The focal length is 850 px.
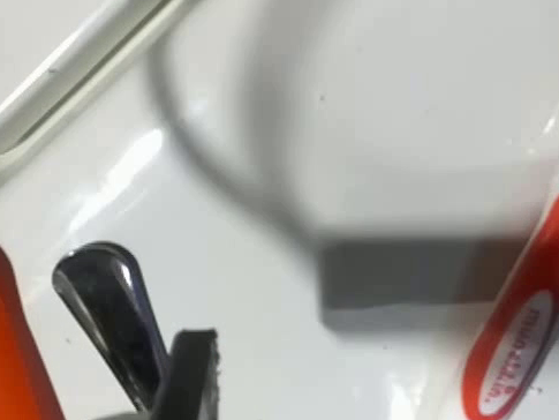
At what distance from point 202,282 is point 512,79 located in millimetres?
86

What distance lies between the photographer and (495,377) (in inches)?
7.71

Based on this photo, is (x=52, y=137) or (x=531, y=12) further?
(x=52, y=137)

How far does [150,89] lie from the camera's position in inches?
7.68

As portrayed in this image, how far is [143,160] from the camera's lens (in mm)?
198

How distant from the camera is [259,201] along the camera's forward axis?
19.7 centimetres

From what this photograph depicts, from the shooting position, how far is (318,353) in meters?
0.211

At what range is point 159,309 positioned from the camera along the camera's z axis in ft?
0.685

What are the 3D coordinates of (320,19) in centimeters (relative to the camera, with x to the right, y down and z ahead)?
(0.9, -4.1, 18.3)

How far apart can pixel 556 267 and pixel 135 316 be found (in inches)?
3.94

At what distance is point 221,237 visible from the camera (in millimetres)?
201

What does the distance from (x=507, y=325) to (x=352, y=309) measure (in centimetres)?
3.7

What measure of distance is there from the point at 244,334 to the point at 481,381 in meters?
0.058

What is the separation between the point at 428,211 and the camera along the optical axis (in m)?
0.195

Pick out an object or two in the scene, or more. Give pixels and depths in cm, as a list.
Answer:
- worktop (293, 415): 21.8 cm

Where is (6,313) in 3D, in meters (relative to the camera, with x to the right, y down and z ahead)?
(-0.066, 0.025, 0.205)

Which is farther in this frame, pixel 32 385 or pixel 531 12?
pixel 32 385
